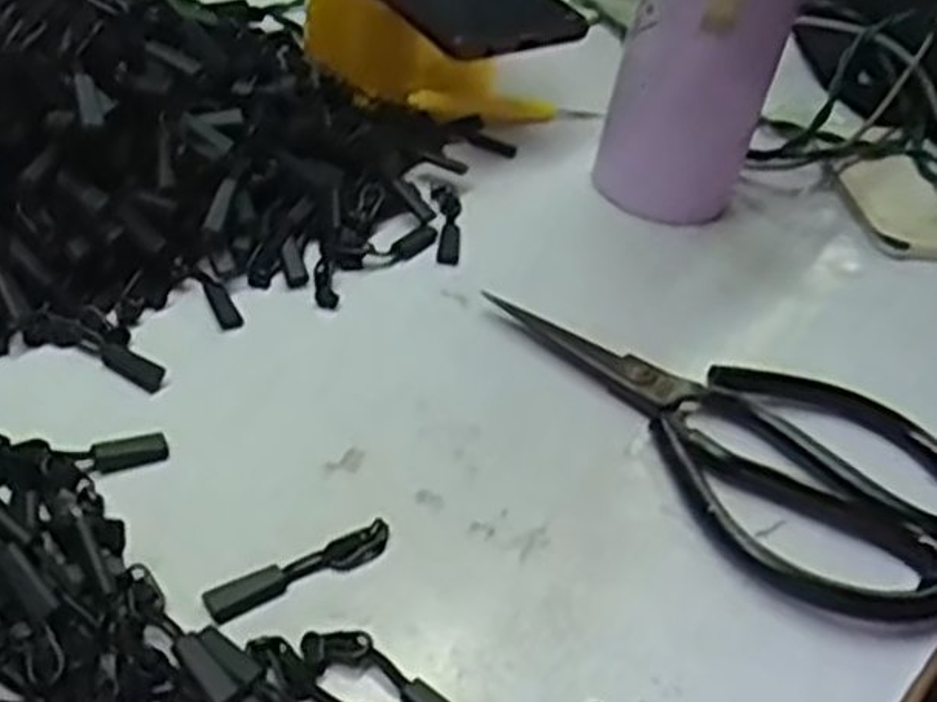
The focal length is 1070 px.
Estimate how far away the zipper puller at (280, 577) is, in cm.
31.4
